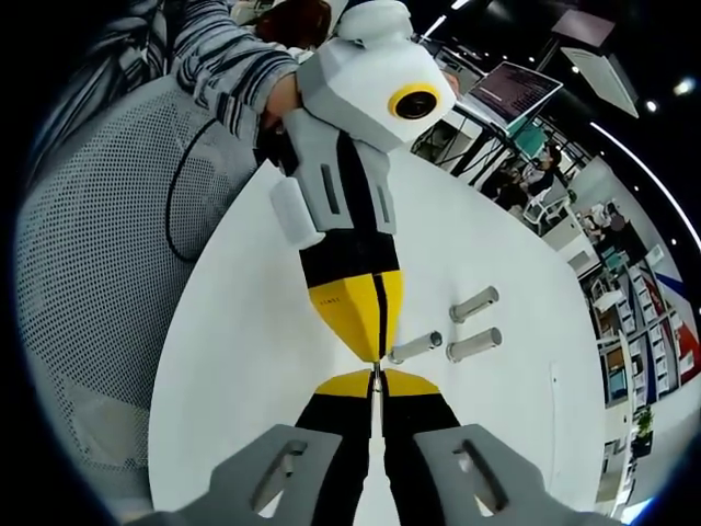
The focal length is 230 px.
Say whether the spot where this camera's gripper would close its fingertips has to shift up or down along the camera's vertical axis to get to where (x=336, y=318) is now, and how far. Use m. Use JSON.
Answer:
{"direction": "up", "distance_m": 0.039}

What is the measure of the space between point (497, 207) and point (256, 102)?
2.047ft

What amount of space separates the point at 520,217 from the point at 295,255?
8.119ft

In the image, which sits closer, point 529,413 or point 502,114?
point 529,413

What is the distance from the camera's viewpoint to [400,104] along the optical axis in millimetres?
93

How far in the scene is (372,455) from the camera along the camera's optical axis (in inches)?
5.96

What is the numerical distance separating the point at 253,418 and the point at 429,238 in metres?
0.310

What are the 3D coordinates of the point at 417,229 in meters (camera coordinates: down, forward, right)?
(-0.056, 0.329, 0.078)

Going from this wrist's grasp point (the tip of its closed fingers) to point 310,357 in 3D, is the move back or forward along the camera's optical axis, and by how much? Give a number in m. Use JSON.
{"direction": "forward", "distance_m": 0.055}

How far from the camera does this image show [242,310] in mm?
176

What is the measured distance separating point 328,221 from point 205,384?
0.518 feet

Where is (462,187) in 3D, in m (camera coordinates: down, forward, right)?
(-0.191, 0.498, 0.236)

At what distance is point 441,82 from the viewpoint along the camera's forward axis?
0.275 feet

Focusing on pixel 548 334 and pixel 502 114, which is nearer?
pixel 548 334

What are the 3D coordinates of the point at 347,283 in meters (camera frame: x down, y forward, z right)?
(0.006, 0.096, -0.007)

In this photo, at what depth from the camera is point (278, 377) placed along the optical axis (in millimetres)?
161

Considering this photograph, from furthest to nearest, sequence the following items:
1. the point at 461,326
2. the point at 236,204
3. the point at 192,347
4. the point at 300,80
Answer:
the point at 461,326
the point at 236,204
the point at 192,347
the point at 300,80

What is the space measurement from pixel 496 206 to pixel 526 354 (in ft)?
1.366

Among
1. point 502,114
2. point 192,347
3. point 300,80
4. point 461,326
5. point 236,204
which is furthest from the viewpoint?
point 502,114

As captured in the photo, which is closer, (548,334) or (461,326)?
(461,326)

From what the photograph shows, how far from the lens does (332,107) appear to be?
90 millimetres

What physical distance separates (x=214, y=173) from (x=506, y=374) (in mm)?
449

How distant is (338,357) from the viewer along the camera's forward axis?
19.1 centimetres

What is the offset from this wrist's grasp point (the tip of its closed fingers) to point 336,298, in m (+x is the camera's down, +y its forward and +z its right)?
(-0.048, -0.026, -0.016)

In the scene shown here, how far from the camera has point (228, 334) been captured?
0.527ft

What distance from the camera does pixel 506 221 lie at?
1.726 ft

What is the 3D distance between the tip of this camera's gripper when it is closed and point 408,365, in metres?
0.101
